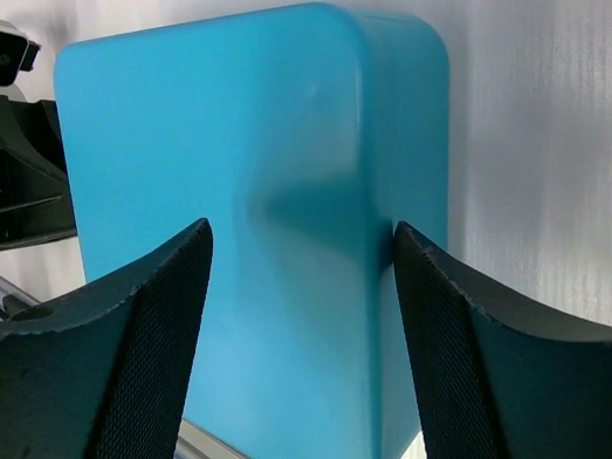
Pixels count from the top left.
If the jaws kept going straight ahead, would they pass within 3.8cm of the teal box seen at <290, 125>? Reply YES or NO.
YES.
